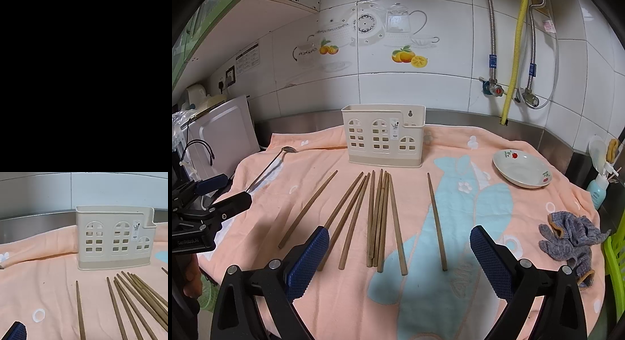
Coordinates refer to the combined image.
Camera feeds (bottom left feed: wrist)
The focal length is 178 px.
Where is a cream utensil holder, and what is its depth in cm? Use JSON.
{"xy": [114, 237], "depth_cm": 39.1}
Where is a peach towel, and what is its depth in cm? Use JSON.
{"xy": [49, 289], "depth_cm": 35.9}
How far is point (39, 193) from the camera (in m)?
0.426
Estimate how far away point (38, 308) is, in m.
0.311
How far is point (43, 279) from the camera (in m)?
0.385
